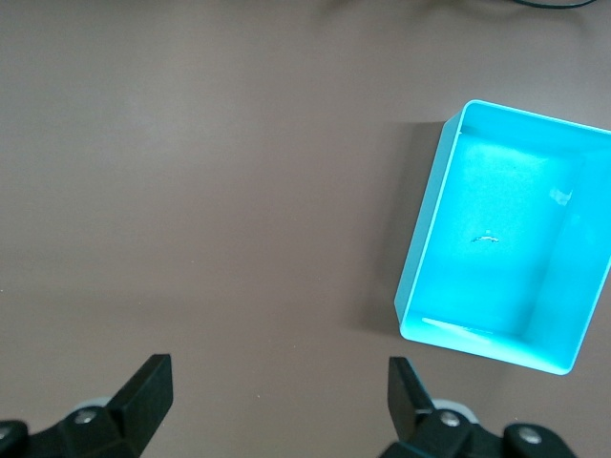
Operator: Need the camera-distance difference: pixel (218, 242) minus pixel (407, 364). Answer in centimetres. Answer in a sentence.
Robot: The additional distance from the camera to pixel (218, 242), beyond pixel (407, 364), is 45.6 centimeters.
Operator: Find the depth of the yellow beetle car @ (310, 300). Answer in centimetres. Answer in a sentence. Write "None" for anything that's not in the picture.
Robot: None
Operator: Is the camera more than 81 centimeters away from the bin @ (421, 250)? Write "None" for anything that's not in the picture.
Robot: no
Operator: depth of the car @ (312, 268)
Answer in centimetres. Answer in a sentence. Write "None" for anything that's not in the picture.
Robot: None
